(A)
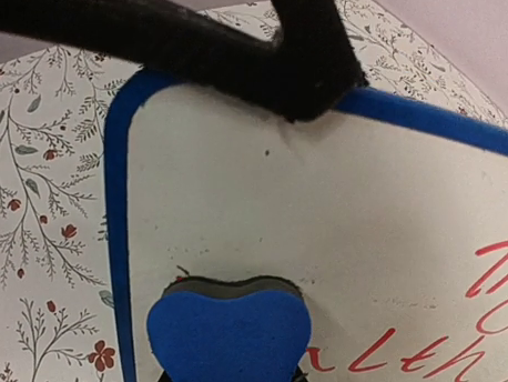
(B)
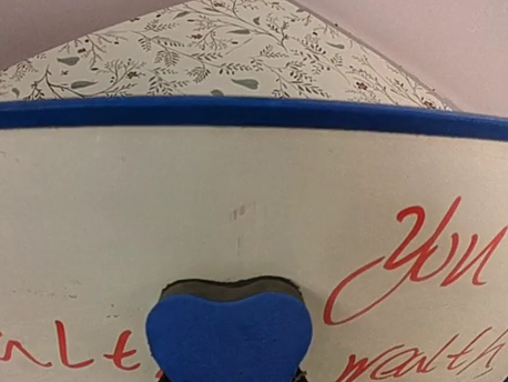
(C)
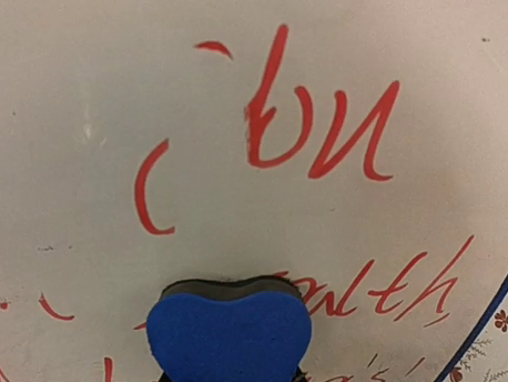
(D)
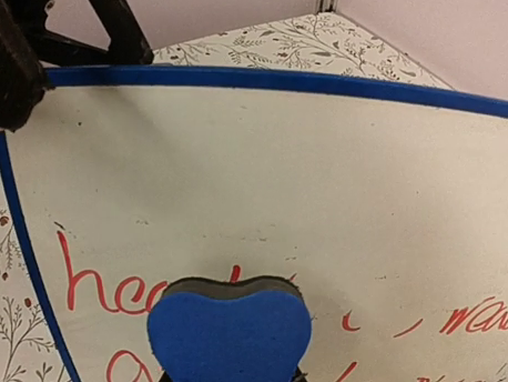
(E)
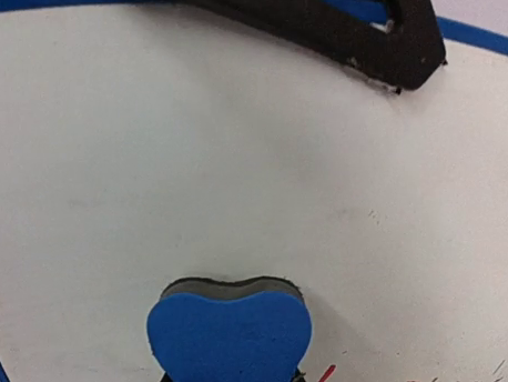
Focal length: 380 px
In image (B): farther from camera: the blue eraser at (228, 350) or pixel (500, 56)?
Pixel (500, 56).

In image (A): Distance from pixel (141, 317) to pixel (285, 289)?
Approx. 5.4 cm.

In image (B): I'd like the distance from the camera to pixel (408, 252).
Approx. 9.4 cm.

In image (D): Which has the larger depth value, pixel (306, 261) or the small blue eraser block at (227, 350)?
Pixel (306, 261).

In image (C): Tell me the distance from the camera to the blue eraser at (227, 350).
Approx. 7.9 cm.

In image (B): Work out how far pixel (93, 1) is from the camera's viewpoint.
Approx. 47.5 cm.

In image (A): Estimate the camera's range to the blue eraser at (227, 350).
Approx. 7.9 cm.

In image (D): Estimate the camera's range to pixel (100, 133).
Approx. 10.8 cm.

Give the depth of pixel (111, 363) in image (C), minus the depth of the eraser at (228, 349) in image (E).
3.8 cm.

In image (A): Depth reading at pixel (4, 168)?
Approx. 27.8 cm.

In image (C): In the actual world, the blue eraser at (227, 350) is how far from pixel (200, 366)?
Approx. 0.7 cm.

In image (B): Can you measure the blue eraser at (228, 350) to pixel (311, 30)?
Approx. 51.6 cm.

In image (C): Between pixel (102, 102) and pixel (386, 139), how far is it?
Approx. 5.9 cm.

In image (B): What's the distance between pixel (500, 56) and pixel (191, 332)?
Approx. 48.4 cm.

